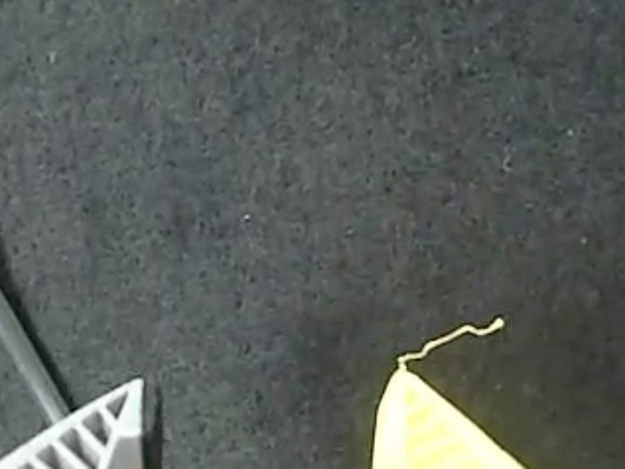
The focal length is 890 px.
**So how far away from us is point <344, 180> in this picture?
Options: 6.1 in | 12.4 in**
6.1 in

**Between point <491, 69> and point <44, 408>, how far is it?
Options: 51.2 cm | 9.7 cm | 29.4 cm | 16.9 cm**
9.7 cm

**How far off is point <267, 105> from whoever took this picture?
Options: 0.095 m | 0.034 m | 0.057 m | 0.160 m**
0.160 m

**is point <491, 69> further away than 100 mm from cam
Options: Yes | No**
Yes

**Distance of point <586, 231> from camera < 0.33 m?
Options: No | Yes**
Yes

